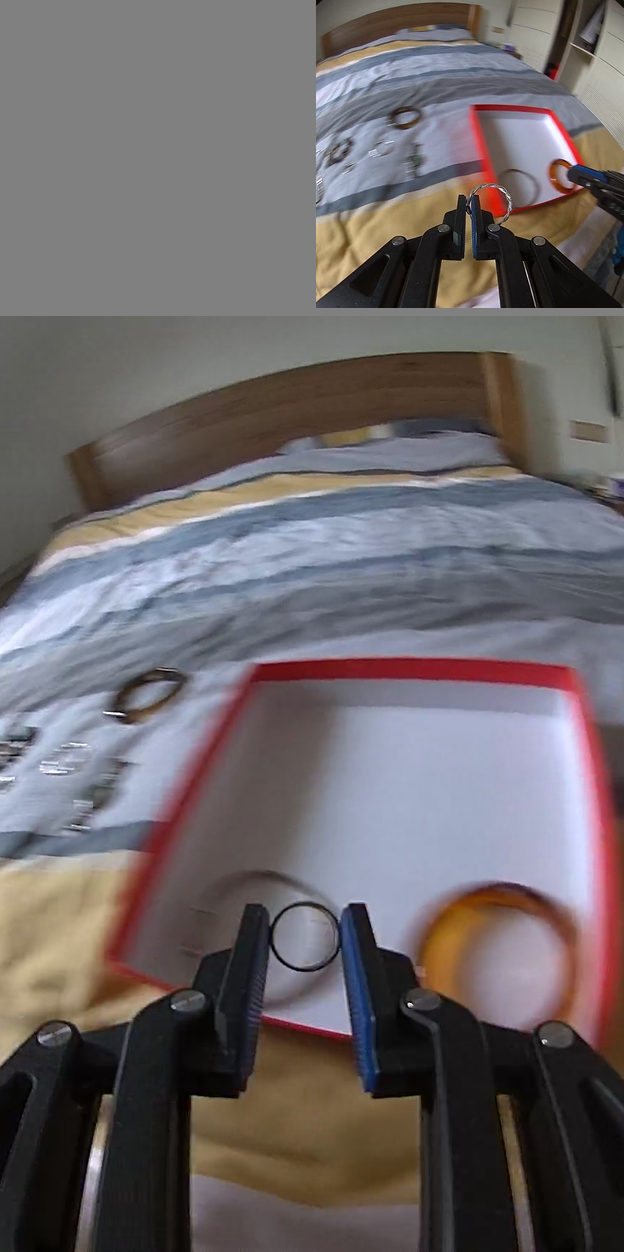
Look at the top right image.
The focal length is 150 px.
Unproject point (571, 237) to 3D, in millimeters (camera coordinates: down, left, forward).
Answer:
(127, -159, 157)

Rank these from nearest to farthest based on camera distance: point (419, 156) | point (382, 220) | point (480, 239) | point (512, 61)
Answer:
point (480, 239)
point (382, 220)
point (419, 156)
point (512, 61)

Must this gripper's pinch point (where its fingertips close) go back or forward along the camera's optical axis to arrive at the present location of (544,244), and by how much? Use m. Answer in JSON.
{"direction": "back", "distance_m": 0.074}

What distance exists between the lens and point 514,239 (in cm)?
6.4

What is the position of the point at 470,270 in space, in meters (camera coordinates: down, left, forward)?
(0.143, -0.002, 0.137)

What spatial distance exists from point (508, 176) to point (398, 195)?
0.578 ft

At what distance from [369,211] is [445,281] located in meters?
0.141

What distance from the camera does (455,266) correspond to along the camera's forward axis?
138 mm

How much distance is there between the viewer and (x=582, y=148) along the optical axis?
11.84 inches

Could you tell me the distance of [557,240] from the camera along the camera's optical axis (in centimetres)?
16.5

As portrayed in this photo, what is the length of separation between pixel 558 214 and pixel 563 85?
5.580 ft

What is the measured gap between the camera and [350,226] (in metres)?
0.140

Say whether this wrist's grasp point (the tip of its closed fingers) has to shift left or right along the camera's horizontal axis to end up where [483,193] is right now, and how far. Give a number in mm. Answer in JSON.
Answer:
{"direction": "right", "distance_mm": 21}

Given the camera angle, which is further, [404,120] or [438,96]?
[438,96]

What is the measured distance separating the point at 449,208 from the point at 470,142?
129 mm

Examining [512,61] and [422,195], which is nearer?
[422,195]

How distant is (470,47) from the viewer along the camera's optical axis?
91.8 cm

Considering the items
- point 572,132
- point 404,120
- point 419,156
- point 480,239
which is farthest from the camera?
point 572,132

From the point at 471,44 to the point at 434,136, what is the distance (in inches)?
45.68

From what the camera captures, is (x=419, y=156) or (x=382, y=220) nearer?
(x=382, y=220)

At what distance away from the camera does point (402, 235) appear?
0.497 ft

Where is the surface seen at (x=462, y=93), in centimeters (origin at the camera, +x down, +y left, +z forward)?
(-16.7, 2.0, 37.9)

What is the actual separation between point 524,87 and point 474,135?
1.118 ft

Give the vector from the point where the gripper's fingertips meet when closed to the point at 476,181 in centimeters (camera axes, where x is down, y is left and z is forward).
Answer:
(0.0, -1.2, 9.1)

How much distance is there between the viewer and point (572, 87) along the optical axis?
135.0 centimetres

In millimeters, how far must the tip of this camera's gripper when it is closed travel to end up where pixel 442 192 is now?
81

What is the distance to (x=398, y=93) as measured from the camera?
1.191ft
